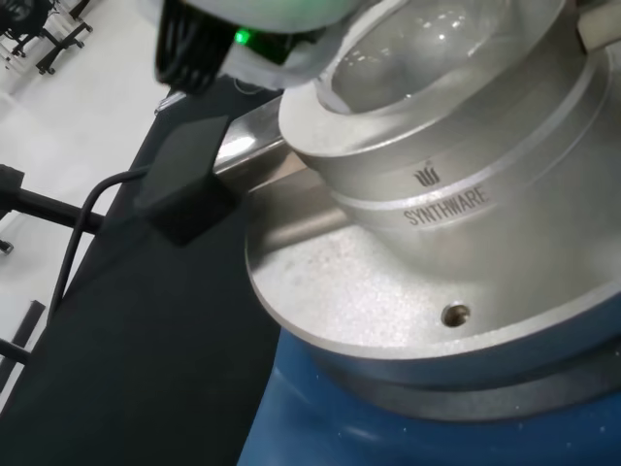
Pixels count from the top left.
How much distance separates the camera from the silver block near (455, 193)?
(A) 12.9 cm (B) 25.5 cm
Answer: A
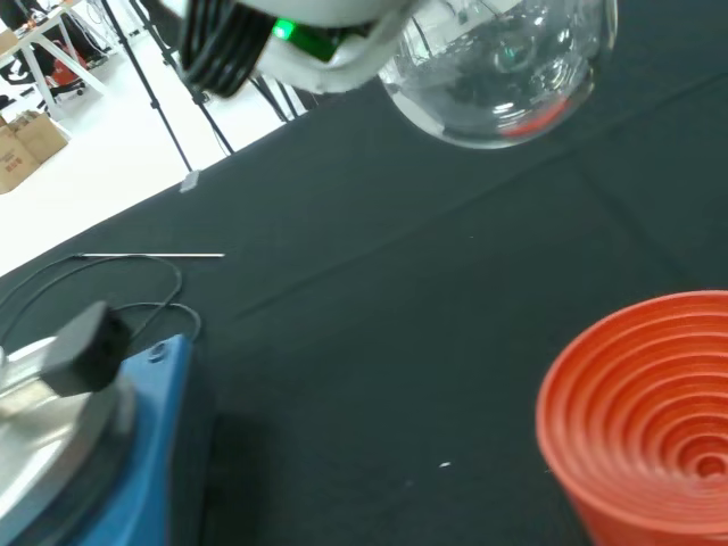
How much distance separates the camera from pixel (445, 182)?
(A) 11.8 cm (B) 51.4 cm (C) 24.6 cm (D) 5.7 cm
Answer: B
